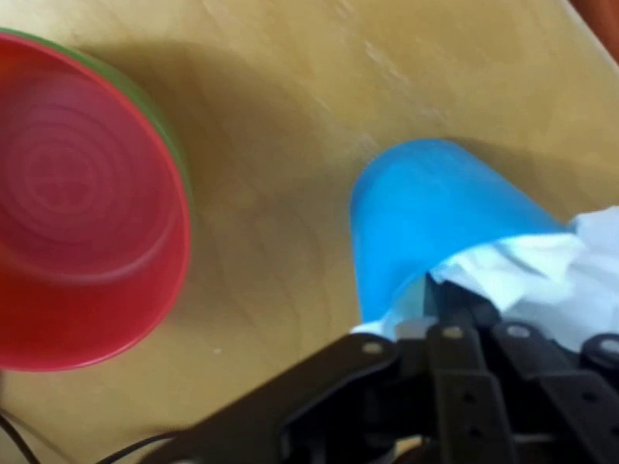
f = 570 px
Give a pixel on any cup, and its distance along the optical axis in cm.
(x=438, y=206), 17 cm
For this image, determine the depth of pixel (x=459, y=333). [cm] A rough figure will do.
12 cm.
